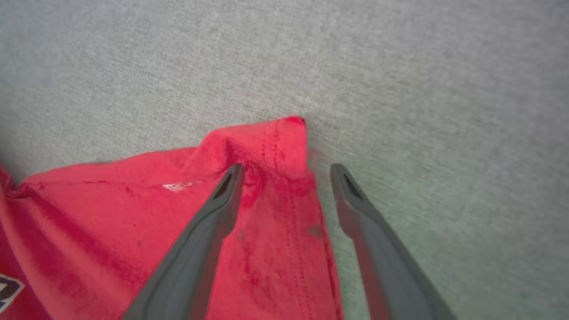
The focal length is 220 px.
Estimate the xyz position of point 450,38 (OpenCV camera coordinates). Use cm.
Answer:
(8.1, -5.8, 10.2)

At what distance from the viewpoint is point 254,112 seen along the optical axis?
0.385ft

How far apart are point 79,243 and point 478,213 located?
0.767 ft

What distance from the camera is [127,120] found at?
0.134 meters

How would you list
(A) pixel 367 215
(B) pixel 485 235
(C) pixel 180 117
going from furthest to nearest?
(C) pixel 180 117 → (B) pixel 485 235 → (A) pixel 367 215

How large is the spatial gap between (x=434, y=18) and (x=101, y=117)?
201 millimetres

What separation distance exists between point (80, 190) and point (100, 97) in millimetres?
64

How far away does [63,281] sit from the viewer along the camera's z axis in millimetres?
140

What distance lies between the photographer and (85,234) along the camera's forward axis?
14.1cm

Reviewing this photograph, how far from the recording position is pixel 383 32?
0.107 m

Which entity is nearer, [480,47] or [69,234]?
[480,47]

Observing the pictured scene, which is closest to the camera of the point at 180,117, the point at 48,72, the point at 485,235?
the point at 485,235

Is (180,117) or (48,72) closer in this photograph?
(180,117)

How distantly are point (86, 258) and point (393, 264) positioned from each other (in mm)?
181

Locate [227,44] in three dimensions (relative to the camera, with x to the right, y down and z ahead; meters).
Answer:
(-0.031, -0.063, 0.122)

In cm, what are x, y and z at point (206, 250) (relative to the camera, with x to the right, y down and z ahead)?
(-2.3, 2.8, 6.5)

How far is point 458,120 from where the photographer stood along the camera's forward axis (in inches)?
3.92

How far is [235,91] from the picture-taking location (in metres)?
0.120

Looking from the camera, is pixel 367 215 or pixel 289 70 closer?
pixel 367 215

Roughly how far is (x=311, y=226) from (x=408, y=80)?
86 millimetres

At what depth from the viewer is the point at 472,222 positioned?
3.86 inches

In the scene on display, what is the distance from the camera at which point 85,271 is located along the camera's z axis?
0.137 meters

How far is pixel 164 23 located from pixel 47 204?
0.498 ft
